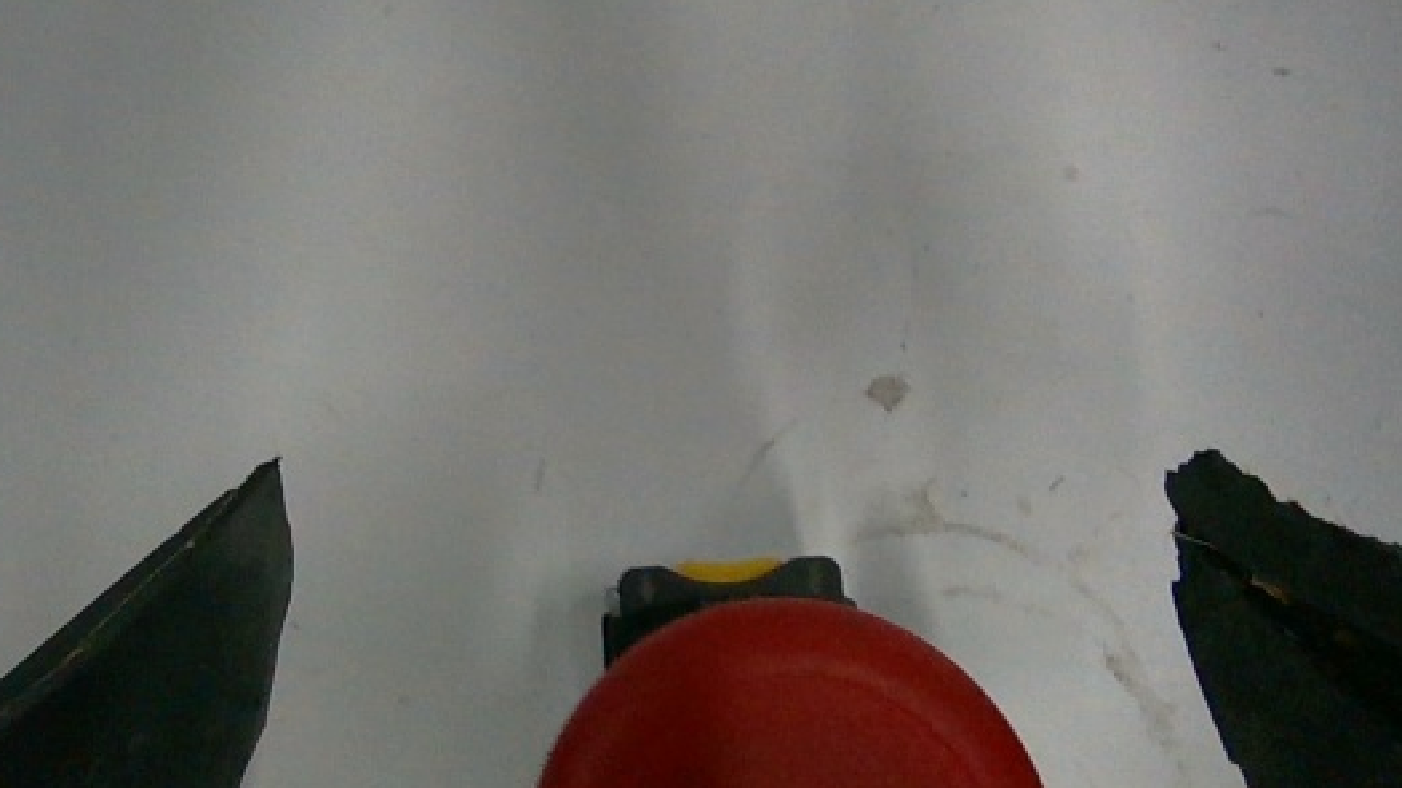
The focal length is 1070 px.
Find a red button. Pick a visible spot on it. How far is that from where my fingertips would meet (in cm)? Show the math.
Where the fingertips would meet: pixel (722, 528), depth ≈ 10.0 cm
Red button: pixel (797, 759), depth ≈ 7.5 cm
Forward = object depth - fingertip depth = 7.5 - 10.0 = -2.5 cm
Right of the fingertips ≈ 0.3 cm
Down from the fingertips ≈ 1.1 cm
Straight-line distance = sqrt(forward^2 + right^2 + down^2) = sqrt((-2.5)^2 + 0.3^2 + 1.1^2) = 2.7 cm
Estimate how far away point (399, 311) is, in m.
0.157
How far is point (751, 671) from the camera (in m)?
0.080
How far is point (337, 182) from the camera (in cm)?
16.3
